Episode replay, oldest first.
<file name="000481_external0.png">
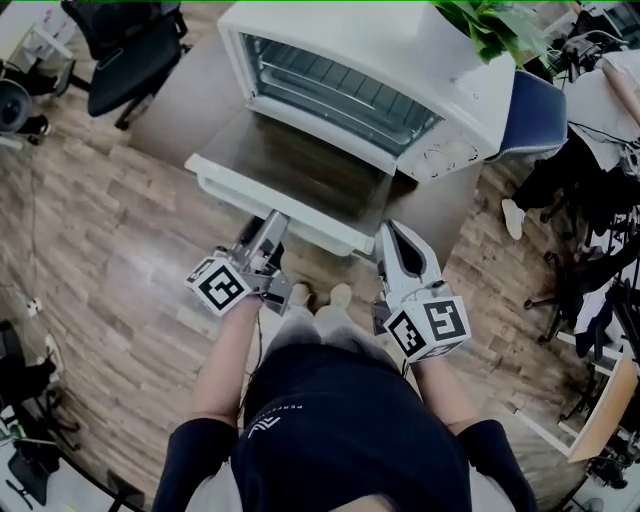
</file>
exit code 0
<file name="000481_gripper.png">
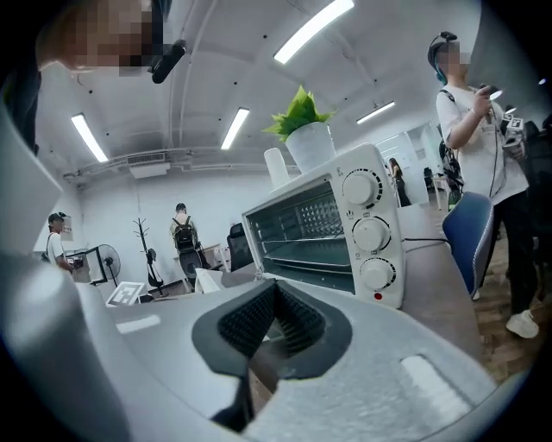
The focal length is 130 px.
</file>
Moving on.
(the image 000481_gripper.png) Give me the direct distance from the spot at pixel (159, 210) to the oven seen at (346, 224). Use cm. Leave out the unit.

397

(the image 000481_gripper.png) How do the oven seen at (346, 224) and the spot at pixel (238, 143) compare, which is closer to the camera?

oven seen at (346, 224)

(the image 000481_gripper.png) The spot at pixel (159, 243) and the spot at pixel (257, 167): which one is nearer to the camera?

spot at pixel (159, 243)

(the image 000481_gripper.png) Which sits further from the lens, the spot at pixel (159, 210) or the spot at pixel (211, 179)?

spot at pixel (211, 179)

